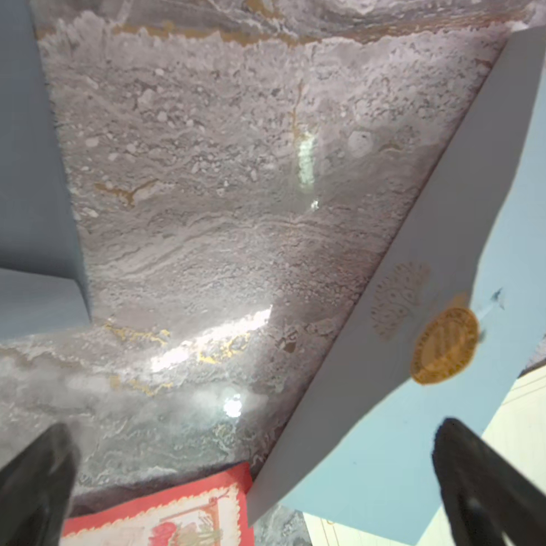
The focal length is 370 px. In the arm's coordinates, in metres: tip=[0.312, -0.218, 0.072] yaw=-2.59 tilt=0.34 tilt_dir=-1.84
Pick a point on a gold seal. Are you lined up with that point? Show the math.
Gold seal: at (447, 341)
Where the gripper would land: (218, 323)
Offset right in the picture ≈ 0.058 m
Offset up in the picture ≈ 0.016 m (as if seen from straight overhead; perspective puts the point's pixel below the landing spot)
Picture right, in the arm's axes = (cos(yaw), sin(yaw)) = (cos(-2.59), sin(-2.59)) = (-0.852, -0.524)
Picture up, in the arm's axes = (-sin(yaw), cos(yaw)) = (0.524, -0.852)
Move = offset right × picture right + offset up × picture up = 0.058 × (-0.852, -0.524) + 0.016 × (0.524, -0.852) = (-0.041, -0.044) m
New position = tip + move = (0.312, -0.218) + (-0.041, -0.044) = (0.271, -0.262) m
Distance to move = √((-0.041)² + (-0.044)²) = 0.060 m
Lined up (within 0.02 m)? 0.060 ≥ 0.02, so no
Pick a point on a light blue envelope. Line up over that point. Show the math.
Light blue envelope: at (525, 194)
Where the gripper would land: (218, 323)
Offset right in the picture ≈ 0.146 m
Offset up in the picture ≈ 0.044 m
Picture right, in the arm's axes = (cos(yaw), sin(yaw)) = (cos(-2.59), sin(-2.59)) = (-0.852, -0.524)
Picture up, in the arm's axes = (-sin(yaw), cos(yaw)) = (0.524, -0.852)
Move = offset right × picture right + offset up × picture up = 0.146 × (-0.852, -0.524) + 0.044 × (0.524, -0.852) = (-0.101, -0.114) m
New position = tip + move = (0.312, -0.218) + (-0.101, -0.114) = (0.211, -0.332) m
Distance to move = √((-0.101)² + (-0.114)²) = 0.152 m
Lined up to begin with (within 0.02 m)? 0.152 ≥ 0.02, so no
